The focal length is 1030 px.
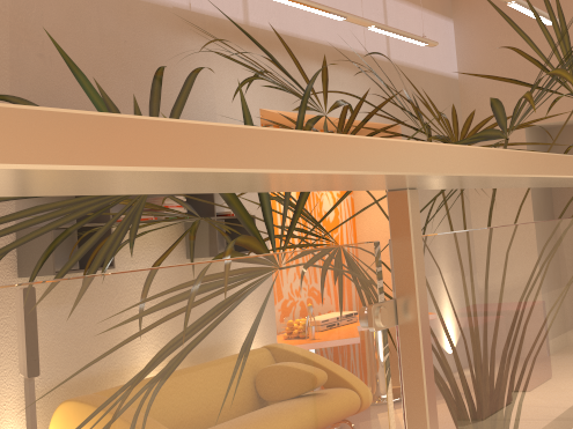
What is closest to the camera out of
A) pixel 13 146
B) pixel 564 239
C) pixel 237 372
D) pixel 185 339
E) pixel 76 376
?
pixel 13 146

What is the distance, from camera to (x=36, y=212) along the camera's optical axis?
2.88 metres

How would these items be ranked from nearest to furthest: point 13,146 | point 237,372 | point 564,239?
point 13,146 → point 237,372 → point 564,239

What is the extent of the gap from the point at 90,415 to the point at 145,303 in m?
0.10

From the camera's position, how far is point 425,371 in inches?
47.5

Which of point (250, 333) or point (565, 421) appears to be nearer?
point (250, 333)

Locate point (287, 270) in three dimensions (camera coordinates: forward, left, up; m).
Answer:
(1.03, 0.00, -0.05)

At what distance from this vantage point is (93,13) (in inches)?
253

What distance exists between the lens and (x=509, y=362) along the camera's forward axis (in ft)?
5.18

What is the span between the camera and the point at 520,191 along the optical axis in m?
11.5

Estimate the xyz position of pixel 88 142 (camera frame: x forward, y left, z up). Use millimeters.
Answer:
(526, 98, 36)

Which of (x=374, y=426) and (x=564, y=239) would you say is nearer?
(x=374, y=426)

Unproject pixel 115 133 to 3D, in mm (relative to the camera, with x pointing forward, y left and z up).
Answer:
(543, 88, 42)

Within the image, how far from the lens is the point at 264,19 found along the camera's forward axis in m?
8.16

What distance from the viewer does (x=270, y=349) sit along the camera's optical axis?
0.99 meters

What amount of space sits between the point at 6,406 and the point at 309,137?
0.27 m

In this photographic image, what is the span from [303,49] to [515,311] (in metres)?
7.22

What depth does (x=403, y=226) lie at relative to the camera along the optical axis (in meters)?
1.21

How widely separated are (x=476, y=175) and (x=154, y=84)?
1.79m

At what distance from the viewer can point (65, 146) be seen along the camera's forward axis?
51 cm

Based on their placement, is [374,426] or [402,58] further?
[402,58]

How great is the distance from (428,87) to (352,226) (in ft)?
5.90

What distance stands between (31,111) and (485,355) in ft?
3.63
